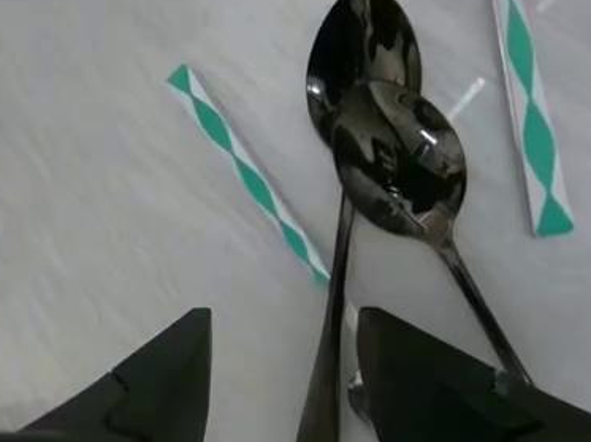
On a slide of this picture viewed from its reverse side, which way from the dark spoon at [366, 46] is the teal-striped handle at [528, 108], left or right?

left

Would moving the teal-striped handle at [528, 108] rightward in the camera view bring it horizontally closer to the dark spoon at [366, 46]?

no

